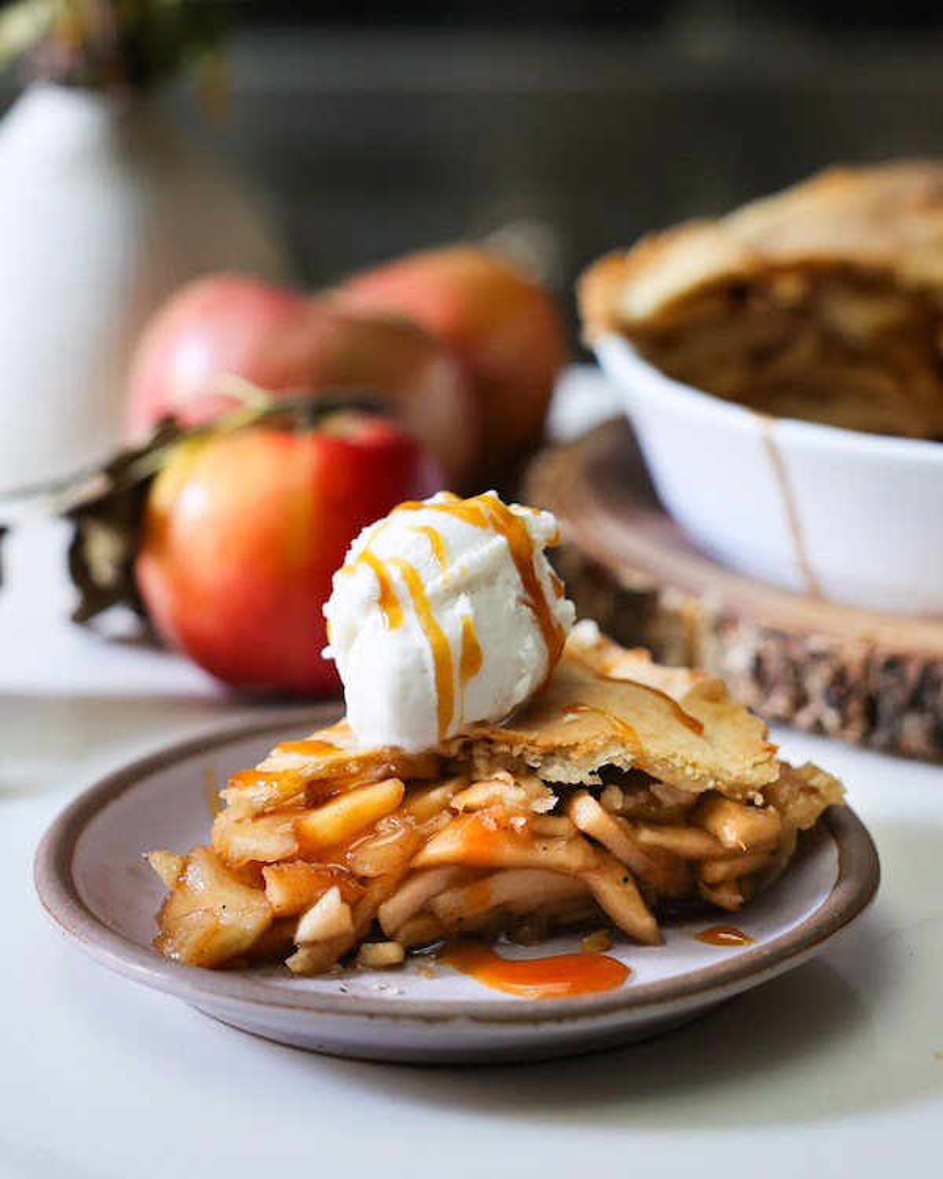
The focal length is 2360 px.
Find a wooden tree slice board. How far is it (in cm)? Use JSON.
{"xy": [733, 609], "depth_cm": 62.4}
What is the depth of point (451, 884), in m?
0.479
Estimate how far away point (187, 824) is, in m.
0.521
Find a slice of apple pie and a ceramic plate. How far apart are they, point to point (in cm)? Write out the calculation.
Slice of apple pie: pixel (497, 826), depth ≈ 47.4 cm
Ceramic plate: pixel (407, 997), depth ≈ 45.8 cm
Gap in the image plane ≈ 3.6 cm
Depth gap = 47.4 - 45.8 = 1.6 cm
Straight-line distance = √(gap in the image plane² + depth gap²) = √(3.6² + 1.6²) = 3.9 cm
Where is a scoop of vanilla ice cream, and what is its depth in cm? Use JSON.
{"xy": [443, 618], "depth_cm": 48.6}
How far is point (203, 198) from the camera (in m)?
0.836
